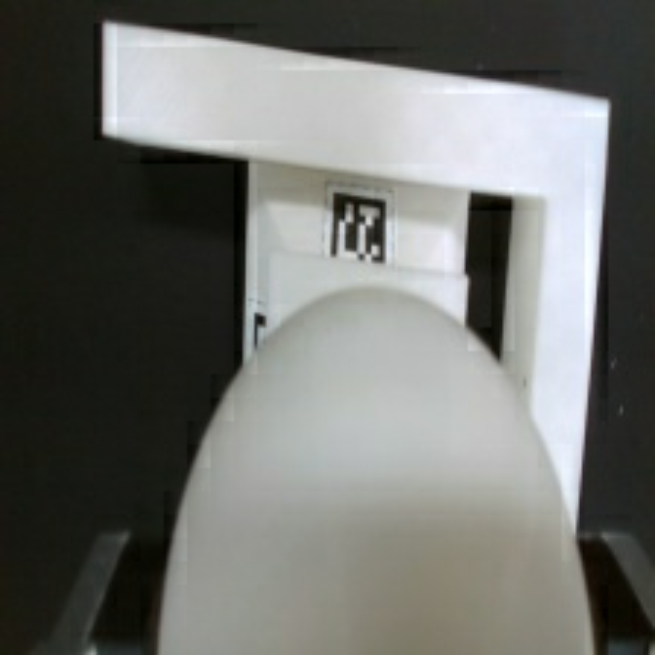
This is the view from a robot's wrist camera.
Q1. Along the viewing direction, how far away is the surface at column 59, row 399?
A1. ~19.4 centimetres

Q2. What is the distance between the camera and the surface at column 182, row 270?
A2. ~19.0 centimetres

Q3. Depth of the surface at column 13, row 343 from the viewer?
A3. ~19.2 centimetres

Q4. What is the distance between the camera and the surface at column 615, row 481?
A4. ~19.9 centimetres

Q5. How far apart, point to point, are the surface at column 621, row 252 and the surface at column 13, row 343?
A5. ~25.3 centimetres

